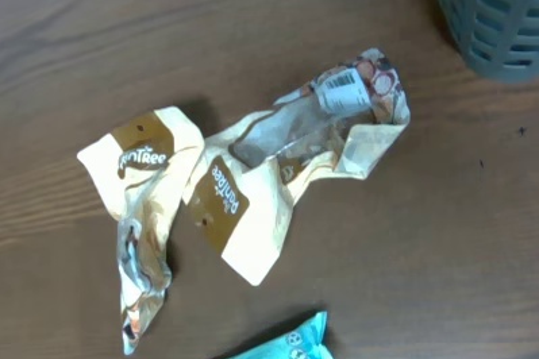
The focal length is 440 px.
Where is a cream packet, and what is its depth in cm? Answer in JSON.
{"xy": [328, 130], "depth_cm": 35.5}
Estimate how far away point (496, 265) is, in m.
0.337
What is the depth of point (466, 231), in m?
0.348
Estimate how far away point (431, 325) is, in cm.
34.7
